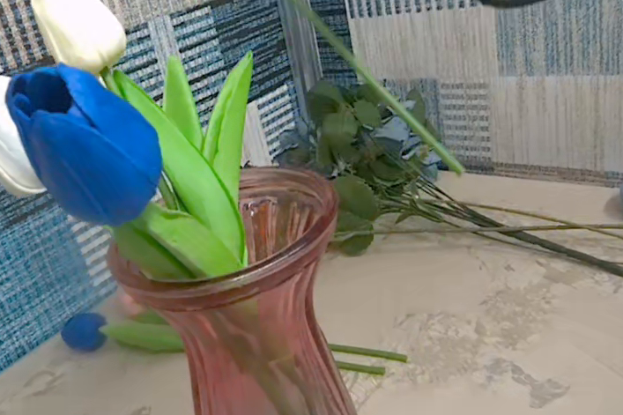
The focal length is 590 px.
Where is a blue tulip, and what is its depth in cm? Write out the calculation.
Pixel: (89, 139)
Opposite edges: (41, 181), (122, 100)
Size in pixels = √((122 - 41)² + (181 - 100)²) = 115 px
Real size ≈ 2.8 cm
Depth = focal length × real size / size in pixels = 590 × 2.8 / 115 = 14.4 cm
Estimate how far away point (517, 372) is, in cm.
44.2
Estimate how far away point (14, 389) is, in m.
0.562
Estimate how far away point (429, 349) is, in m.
0.486
